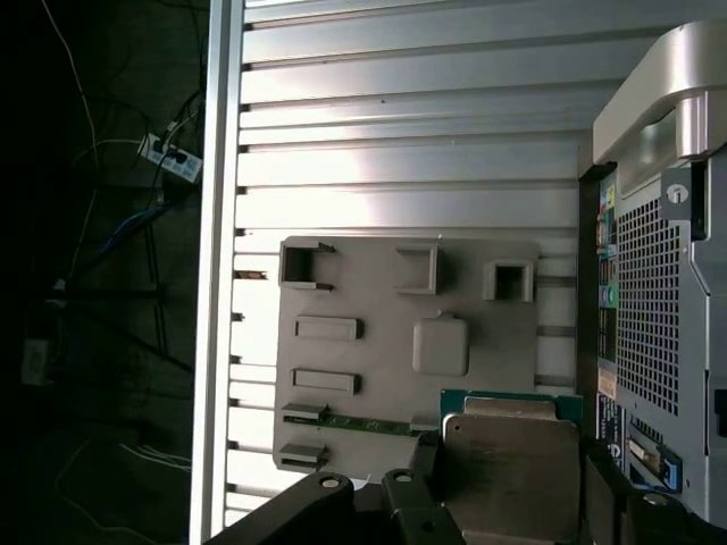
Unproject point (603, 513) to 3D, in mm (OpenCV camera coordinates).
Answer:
(69, 66, 127)

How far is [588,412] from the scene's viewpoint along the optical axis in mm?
329

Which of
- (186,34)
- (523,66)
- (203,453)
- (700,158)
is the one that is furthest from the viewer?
(186,34)

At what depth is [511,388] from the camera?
14.01 inches

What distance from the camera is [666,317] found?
0.751 ft

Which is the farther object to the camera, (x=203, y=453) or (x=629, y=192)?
(x=203, y=453)

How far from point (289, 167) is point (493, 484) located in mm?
325

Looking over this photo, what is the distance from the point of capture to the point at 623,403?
11.07 inches

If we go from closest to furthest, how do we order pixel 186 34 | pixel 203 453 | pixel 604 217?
pixel 604 217
pixel 203 453
pixel 186 34

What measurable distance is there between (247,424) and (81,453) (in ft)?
4.06

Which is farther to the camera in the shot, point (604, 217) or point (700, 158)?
point (604, 217)

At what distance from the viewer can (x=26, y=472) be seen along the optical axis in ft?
4.49

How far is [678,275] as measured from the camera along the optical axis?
21.4 cm

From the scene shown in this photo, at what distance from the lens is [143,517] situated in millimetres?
1271

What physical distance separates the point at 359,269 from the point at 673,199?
0.23 meters

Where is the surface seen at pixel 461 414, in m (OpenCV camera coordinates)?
(0.035, 0.047, 0.159)

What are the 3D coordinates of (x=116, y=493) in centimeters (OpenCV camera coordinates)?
(-71.2, 61.6, 129.3)

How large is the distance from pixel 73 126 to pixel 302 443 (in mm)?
1414

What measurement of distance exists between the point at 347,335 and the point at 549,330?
16.2 cm

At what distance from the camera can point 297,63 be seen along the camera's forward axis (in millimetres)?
408

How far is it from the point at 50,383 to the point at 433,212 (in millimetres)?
1461

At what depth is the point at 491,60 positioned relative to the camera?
37.1cm

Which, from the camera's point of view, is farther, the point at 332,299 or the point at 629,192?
the point at 332,299
